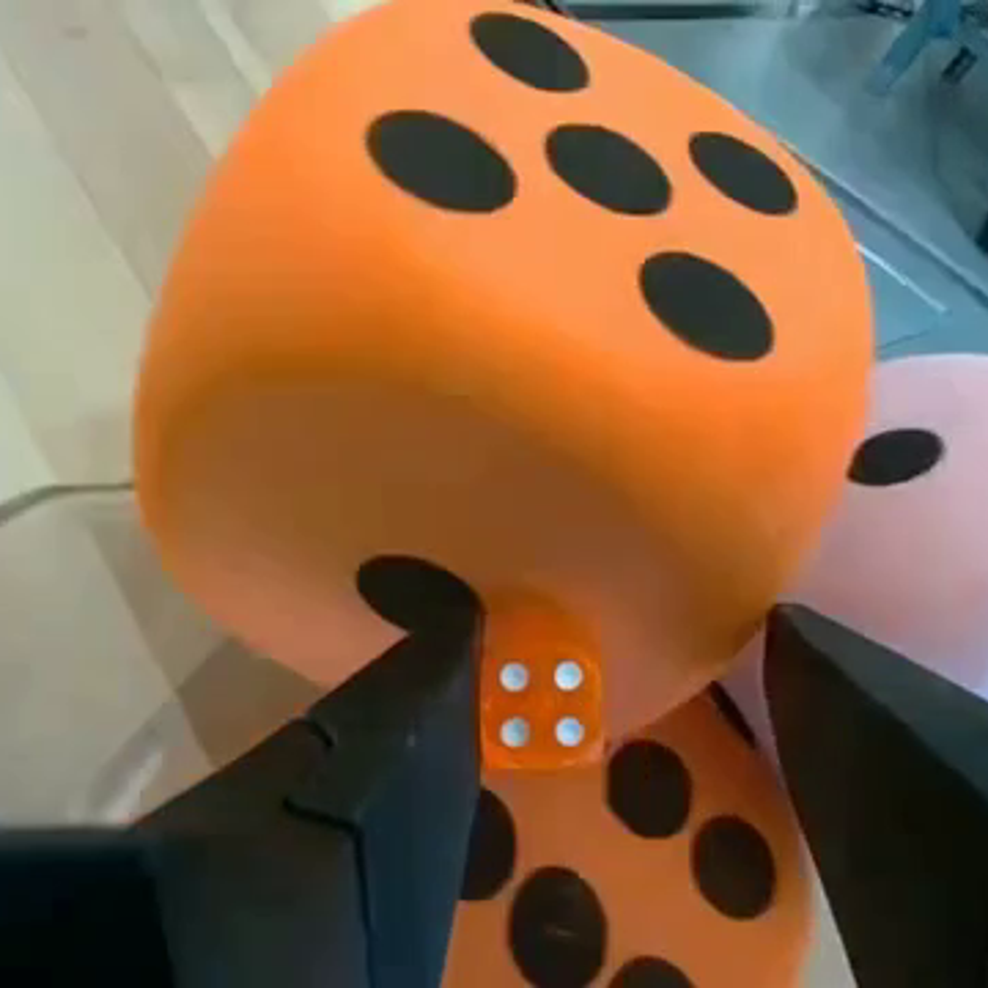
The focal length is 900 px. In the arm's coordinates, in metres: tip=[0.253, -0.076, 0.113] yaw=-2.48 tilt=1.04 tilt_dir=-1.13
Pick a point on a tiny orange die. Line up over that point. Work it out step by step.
Tiny orange die: at (544, 698)
Where the gripper would land: (639, 637)
Offset right in the picture: about -0.010 m
Offset up in the picture: about -0.008 m
Picture right, in the arm's axes = (cos(yaw), sin(yaw)) = (cos(-2.48), sin(-2.48)) = (-0.789, -0.614)
Picture up, in the arm's axes = (-sin(yaw), cos(yaw)) = (0.614, -0.789)
Move = offset right * picture right + offset up * picture up = -0.010 * (-0.789, -0.614) + (-0.008) * (0.614, -0.789) = (0.003, 0.012) m
Goal = tip + move = (0.253, -0.076) + (0.003, 0.012) = (0.256, -0.064) m
Length of the move = sqrt(0.003^2 + 0.012^2) = 0.012 m
Lined up to begin with (within 0.02 m)? 0.012 < 0.02, so yes
